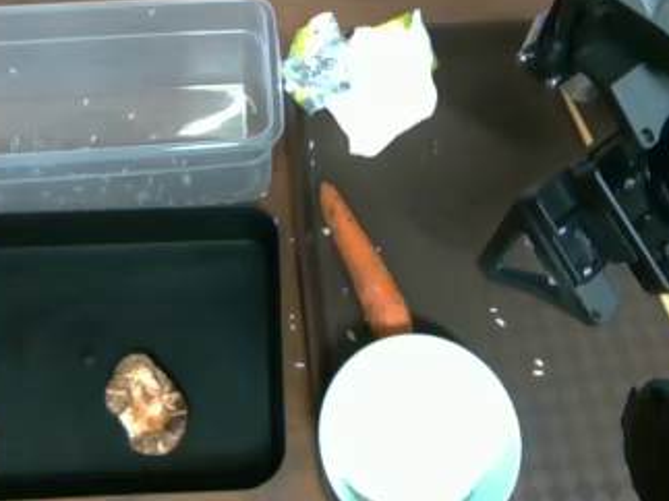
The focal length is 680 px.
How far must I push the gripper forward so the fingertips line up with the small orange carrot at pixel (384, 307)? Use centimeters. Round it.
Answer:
30 centimeters.
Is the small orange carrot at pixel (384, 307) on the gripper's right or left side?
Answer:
Right.
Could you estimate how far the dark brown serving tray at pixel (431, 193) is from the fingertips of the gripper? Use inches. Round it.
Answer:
17 inches.
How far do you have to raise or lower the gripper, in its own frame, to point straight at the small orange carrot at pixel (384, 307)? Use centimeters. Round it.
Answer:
21 centimeters down.
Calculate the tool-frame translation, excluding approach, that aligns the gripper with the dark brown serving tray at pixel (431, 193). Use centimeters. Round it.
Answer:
9 centimeters to the right; 17 centimeters down.
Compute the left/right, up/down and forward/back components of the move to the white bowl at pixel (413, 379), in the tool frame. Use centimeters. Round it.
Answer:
7 centimeters to the right; 23 centimeters down; 26 centimeters forward.
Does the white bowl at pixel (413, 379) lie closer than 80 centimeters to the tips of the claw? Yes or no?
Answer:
Yes.
